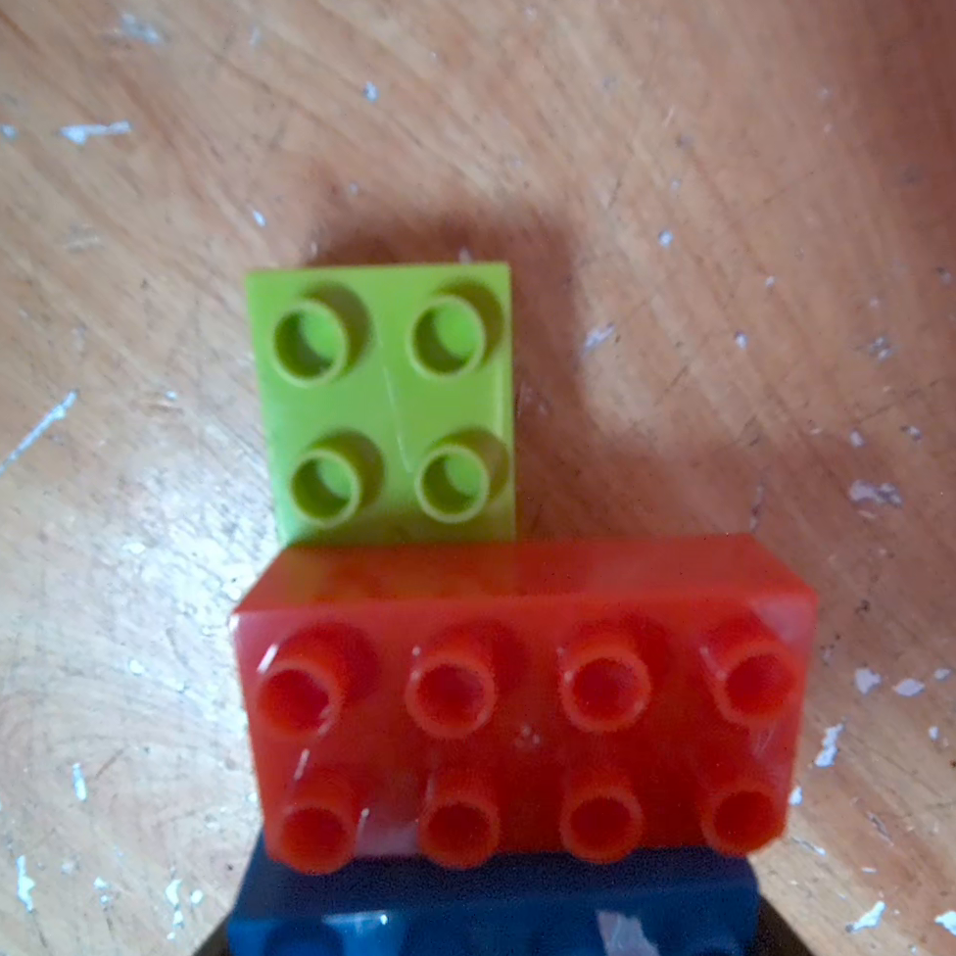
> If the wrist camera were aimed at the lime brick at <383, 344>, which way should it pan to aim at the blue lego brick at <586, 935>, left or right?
right
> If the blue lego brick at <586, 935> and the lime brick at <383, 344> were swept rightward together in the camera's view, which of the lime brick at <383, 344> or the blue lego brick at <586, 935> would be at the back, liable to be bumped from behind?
the lime brick
